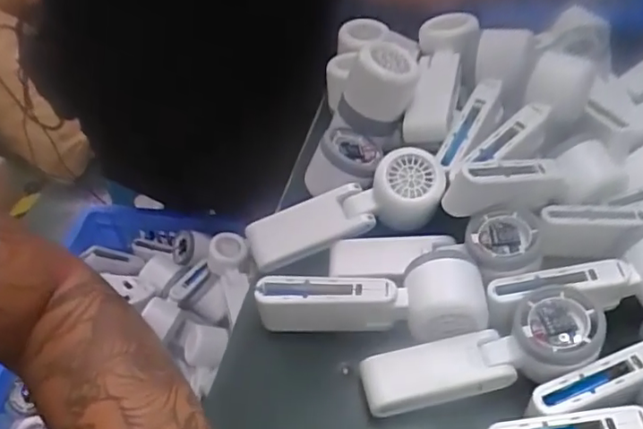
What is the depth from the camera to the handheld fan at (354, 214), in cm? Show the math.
Opposite edges: (256, 266), (444, 171)
Actual span parallel to the image plane ≈ 17.5 cm
Span in the image = √((444 - 256)² + (266 - 171)²) = 211 px
Focal length ≈ 570 px
Distance = focal length · actual span / span in the image = 570 · 17.5 / 211 = 47.3 cm
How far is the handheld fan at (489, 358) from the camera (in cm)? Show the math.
Opposite edges: (367, 405), (603, 311)
Actual span parallel to the image plane ≈ 17.8 cm
Span in the image = √((603 - 367)² + (405 - 311)²) = 254 px
Distance = focal length · actual span / span in the image = 570 · 17.8 / 254 = 39.9 cm
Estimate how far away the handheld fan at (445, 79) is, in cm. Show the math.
Opposite edges: (455, 12), (432, 146)
Actual span parallel to the image plane ≈ 12.5 cm
Span in the image = √((455 - 432)² + (146 - 12)²) = 136 px
Distance = focal length · actual span / span in the image = 570 · 12.5 / 136 = 52.4 cm
